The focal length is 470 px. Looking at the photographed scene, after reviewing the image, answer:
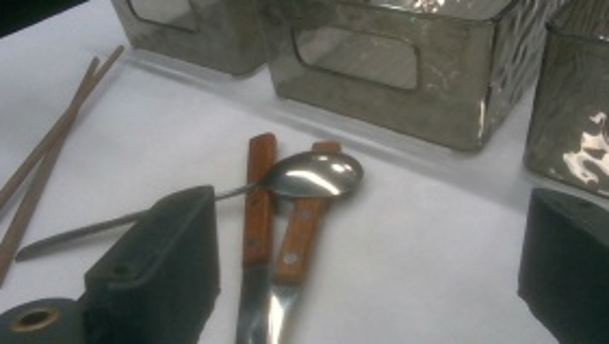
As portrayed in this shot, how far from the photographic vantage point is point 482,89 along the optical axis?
22.7 centimetres

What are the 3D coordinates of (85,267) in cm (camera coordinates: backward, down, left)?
(-23.6, 4.7, 10.8)

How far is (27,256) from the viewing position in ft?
0.811

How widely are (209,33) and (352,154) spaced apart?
15.4cm

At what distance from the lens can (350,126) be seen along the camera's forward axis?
290mm

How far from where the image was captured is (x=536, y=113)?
8.41 inches

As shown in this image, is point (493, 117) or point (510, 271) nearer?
point (510, 271)

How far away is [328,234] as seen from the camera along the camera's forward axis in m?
0.227

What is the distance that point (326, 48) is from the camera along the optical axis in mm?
271

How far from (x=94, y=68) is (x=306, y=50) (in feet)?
0.718

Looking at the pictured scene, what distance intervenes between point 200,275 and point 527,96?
0.860 ft

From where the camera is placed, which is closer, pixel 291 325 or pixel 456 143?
pixel 291 325

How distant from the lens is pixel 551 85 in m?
0.199

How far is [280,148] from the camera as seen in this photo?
0.286 meters

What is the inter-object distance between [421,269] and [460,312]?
0.026 meters

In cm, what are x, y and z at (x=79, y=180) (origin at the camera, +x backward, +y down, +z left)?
(-29.2, 0.5, 13.6)
